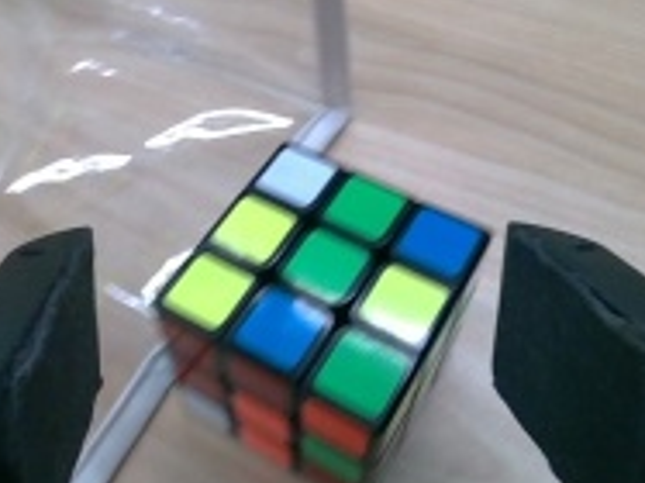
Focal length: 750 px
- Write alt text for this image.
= A scrambled colour puzzle cube between the dark fingers of a gripper.
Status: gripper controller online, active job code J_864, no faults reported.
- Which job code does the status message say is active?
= The active job code is J_864.
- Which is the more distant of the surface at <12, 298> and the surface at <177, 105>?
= surface at <177, 105>
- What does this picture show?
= A scrambled puzzle cube sits between two dark gripper fingers above a light wood-grain surface, next to a clear, shiny panel.
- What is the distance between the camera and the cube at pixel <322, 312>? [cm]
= 16.0
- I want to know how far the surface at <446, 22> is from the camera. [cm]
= 30.3
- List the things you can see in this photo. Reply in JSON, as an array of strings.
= ["puzzle cube with coloured squares", "two dark gripper fingers", "light wood-grain surface", "clear shiny panel with pale edges"]
